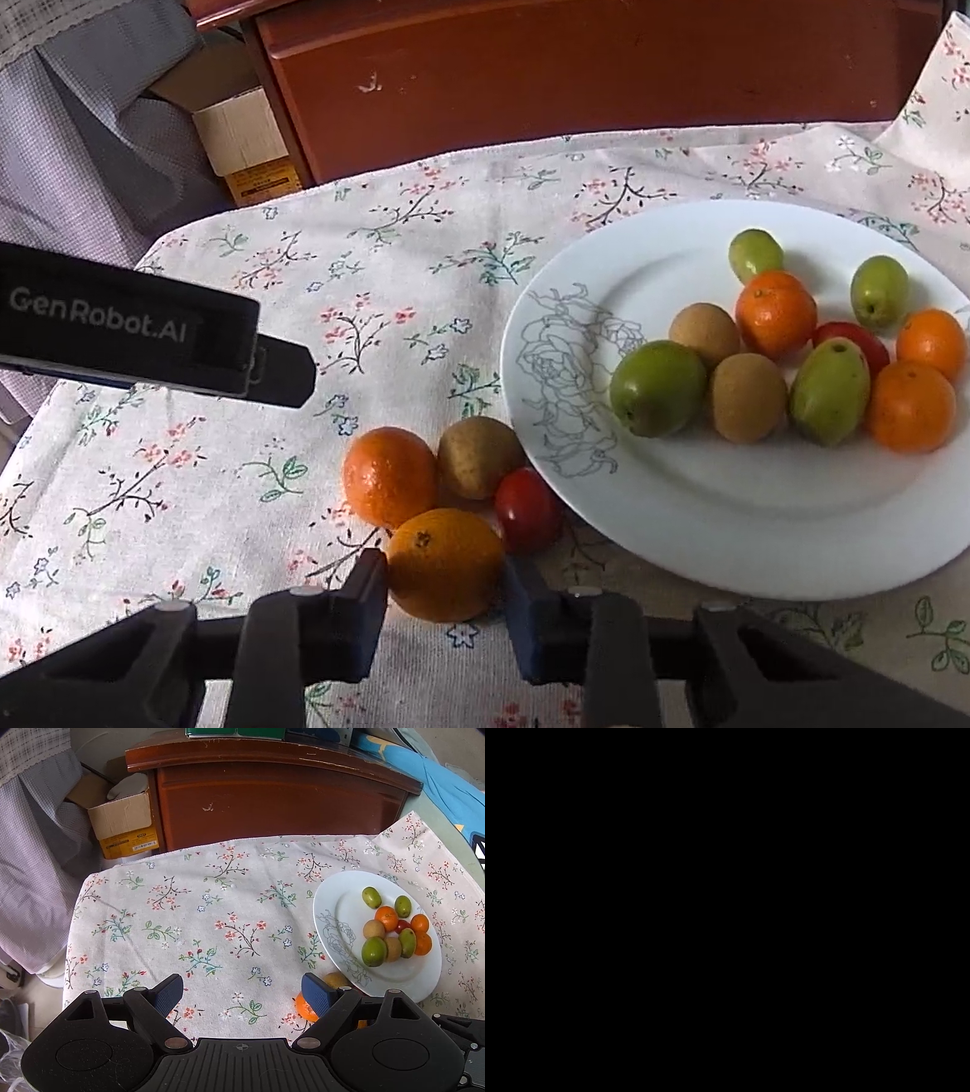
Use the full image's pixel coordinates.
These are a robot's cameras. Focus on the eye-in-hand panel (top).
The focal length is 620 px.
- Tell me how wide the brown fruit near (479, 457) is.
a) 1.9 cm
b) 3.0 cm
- b) 3.0 cm
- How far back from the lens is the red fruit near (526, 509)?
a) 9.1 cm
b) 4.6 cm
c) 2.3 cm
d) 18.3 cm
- d) 18.3 cm
